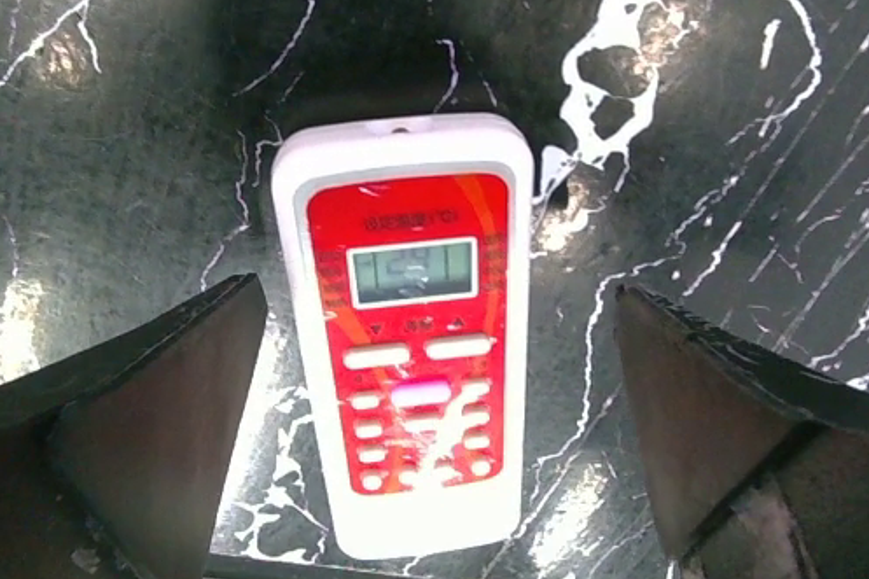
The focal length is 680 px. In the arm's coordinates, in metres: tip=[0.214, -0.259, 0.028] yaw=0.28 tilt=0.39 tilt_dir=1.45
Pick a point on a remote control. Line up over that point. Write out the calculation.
Remote control: at (410, 336)
Spot straight below the gripper: (433, 287)
Gap right in the image ≈ -0.005 m
Gap up in the image ≈ -0.013 m
Image right, in the arm's axes = (cos(yaw), sin(yaw)) = (cos(0.28), sin(0.28)) = (0.961, 0.276)
Image up, in the arm's axes = (-sin(yaw), cos(yaw)) = (-0.276, 0.961)
Move = gap right × image right + gap up × image up = -0.005 × (0.961, 0.276) + (-0.013) × (-0.276, 0.961) = (-0.001, -0.014) m
Goal = tip + move = (0.214, -0.259) + (-0.001, -0.014) = (0.213, -0.273) m
Length of the move = √((-0.001)² + (-0.014)²) = 0.014 m
Lined up already (within 0.02 m)? 0.014 < 0.02, so yes
